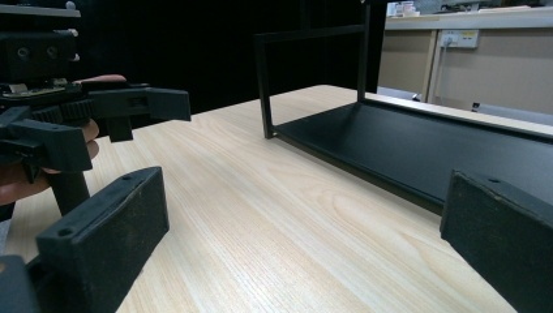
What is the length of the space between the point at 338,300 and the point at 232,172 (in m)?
0.194

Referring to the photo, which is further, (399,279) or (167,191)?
(167,191)

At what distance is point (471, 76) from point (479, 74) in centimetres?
3.6

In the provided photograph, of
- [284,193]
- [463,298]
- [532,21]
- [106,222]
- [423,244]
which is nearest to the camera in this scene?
[106,222]

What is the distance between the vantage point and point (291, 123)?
439 mm

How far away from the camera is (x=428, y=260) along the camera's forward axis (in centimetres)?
20.3

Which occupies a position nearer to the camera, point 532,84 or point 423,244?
point 423,244

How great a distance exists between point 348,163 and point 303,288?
0.535 feet

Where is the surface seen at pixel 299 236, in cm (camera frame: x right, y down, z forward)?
(1.9, 6.6, 23.2)

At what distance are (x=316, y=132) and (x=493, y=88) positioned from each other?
1.460m

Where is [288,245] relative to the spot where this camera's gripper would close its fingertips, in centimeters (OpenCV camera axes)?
(0.1, 6.4, 11.1)

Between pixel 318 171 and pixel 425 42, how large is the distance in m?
1.600

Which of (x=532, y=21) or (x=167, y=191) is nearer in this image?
(x=167, y=191)

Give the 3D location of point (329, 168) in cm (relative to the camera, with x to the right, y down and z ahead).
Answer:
(6.2, 1.5, 32.9)

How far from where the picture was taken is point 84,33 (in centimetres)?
102.7

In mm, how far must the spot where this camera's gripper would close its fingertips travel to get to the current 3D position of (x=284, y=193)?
180

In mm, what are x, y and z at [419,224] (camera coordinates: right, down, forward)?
(120, 57, 236)

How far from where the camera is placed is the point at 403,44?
1.661 meters

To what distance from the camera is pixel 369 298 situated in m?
0.179

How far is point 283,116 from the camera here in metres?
0.490

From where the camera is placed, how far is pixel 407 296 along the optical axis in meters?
0.178

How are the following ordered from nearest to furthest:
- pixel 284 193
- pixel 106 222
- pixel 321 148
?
pixel 106 222, pixel 284 193, pixel 321 148

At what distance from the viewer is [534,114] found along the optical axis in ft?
4.348

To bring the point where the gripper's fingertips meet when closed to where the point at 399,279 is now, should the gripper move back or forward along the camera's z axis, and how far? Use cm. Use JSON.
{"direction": "forward", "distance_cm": 7.7}

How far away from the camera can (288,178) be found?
31.7 cm

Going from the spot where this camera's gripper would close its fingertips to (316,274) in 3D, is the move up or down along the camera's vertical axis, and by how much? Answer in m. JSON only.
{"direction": "down", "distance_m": 0.076}

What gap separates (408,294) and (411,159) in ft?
0.579
